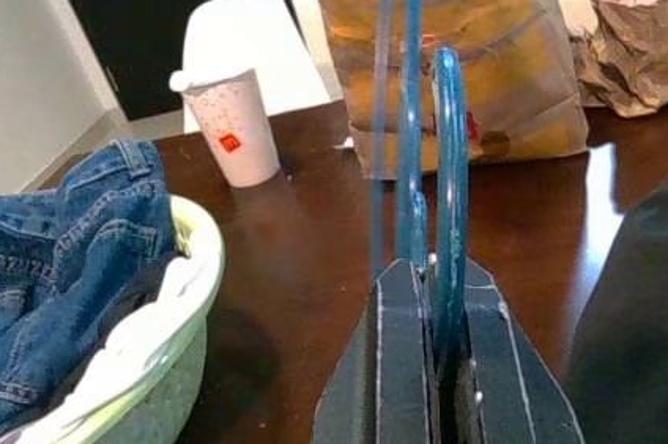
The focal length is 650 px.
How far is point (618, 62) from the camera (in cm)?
57.1
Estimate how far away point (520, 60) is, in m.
0.488
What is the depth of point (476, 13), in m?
0.459
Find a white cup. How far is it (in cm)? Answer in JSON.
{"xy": [229, 109], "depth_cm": 64.0}
